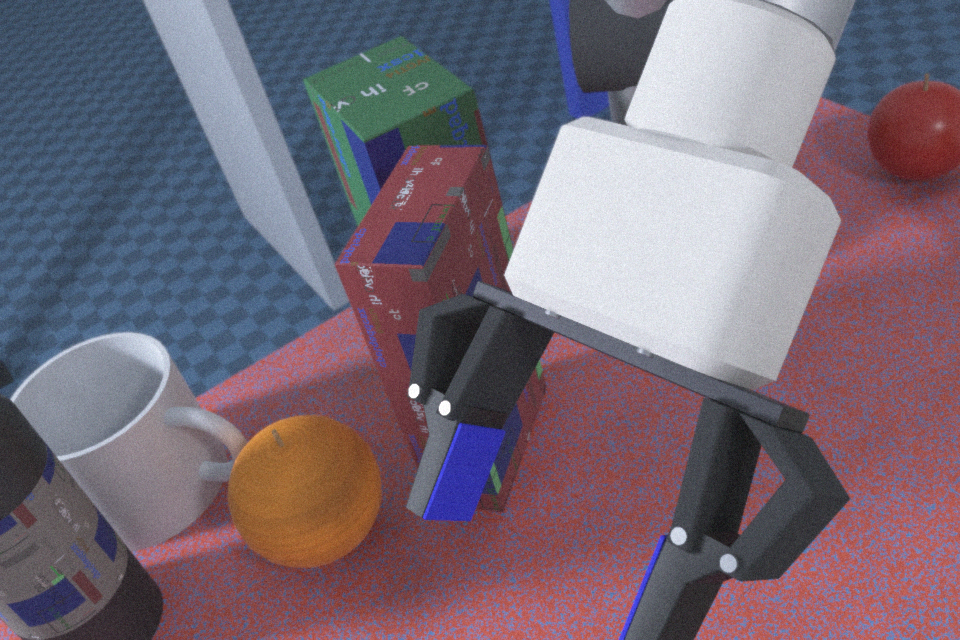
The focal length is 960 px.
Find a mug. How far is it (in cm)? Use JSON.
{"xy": [146, 456], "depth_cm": 48.0}
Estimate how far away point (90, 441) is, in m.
0.554
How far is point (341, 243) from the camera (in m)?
2.212
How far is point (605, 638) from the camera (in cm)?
41.6
